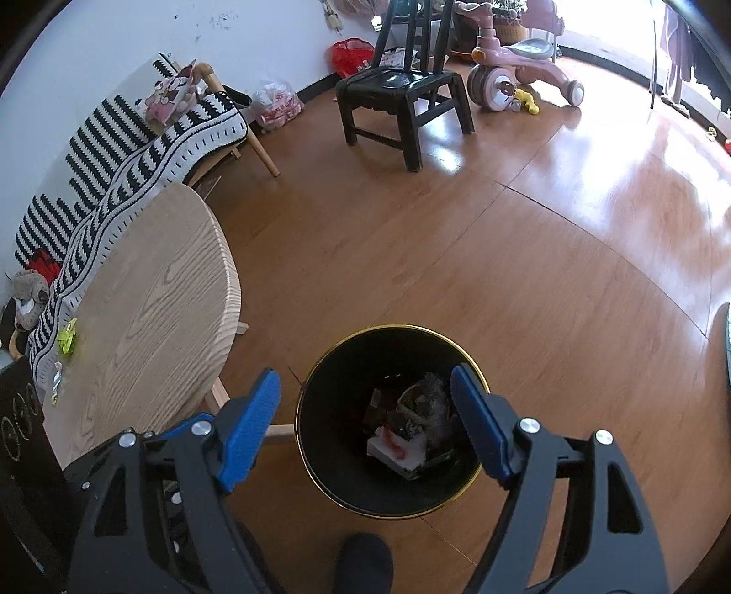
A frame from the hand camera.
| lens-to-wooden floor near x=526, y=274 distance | 584 millimeters |
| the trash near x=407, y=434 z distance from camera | 442 millimeters |
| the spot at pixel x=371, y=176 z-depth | 915 millimeters |
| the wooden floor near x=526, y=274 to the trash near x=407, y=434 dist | 445 millimeters |
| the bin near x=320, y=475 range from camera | 291 millimeters |
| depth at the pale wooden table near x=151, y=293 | 258 millimeters |
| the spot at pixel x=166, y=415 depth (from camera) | 170 millimeters |
